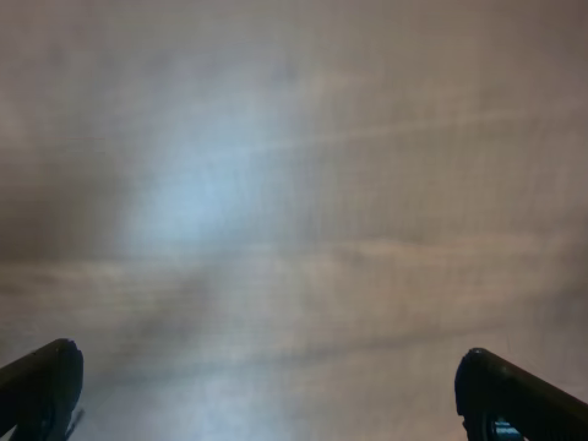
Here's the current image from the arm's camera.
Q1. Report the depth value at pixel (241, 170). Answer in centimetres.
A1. about 25.3cm

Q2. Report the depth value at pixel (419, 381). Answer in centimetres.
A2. about 31.3cm

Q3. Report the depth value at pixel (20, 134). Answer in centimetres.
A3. about 20.5cm

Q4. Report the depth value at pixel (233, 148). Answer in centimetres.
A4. about 25.1cm

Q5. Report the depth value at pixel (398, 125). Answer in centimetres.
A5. about 29.8cm

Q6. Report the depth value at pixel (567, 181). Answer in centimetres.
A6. about 37.0cm

